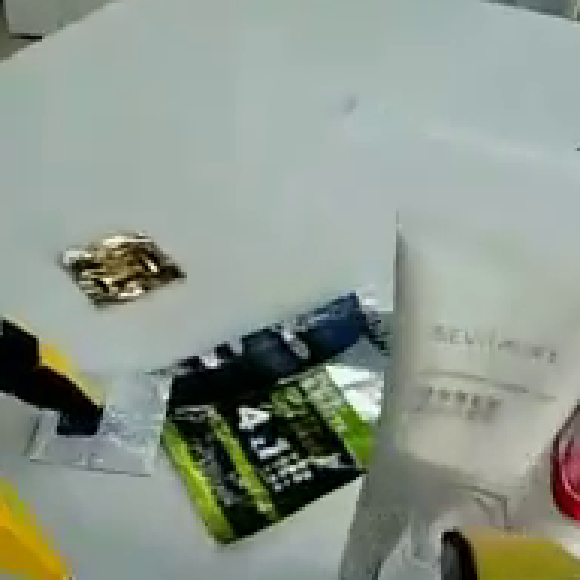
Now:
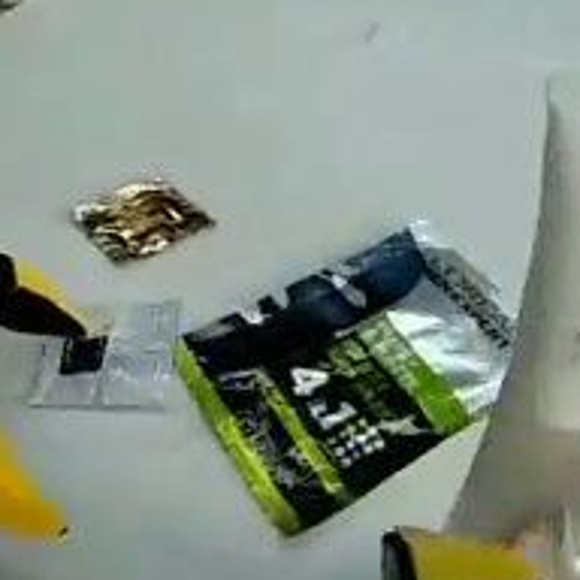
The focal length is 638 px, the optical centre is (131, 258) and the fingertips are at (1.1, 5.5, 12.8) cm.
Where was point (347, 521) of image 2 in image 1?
[274, 536]
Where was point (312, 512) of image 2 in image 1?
[245, 526]
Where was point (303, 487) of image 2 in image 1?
[239, 506]
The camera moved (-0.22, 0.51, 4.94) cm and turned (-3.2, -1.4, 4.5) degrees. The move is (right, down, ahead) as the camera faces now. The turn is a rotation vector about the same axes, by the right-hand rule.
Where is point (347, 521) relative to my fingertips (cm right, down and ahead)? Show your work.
In image 1: (274, 536)
Lens distortion: too large to triangulate
Depth by eye: about 21.1 cm
Right of the camera: about 8.0 cm
Down from the camera: about 9.7 cm
Offset = (right, down, depth) - fingertips = (8.0, 9.7, 21.1) - (1.1, 5.5, 12.8) = (6.9, 4.2, 8.3) cm
Between the fingers? no
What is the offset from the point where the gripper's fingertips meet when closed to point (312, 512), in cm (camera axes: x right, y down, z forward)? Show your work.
In image 1: (245, 526)
Lens distortion: noticeable, but triangulation still works here
Corrected for the turn = (245, 526) rotated by (3.2, 1.4, -4.5) degrees = (278, 476)
Shift in y = 476 - 512 = -36 px
Pixels from centre = 476 - 258 = 218 px
Depth = (focal length * move down - pixels from centre * move ahead) / shift = (638 * 0.51 - 218 * 4.94) / (-36) = (325.38 - 1076.92) / (-36) = -751.54 / (-36) = 20.9 cm
Right of the camera: about 6.5 cm
Down from the camera: about 9.2 cm
Offset = (right, down, depth) - fingertips = (6.5, 9.2, 20.9) - (1.1, 5.5, 12.8) = (5.4, 3.7, 8.1) cm
Between the fingers? no
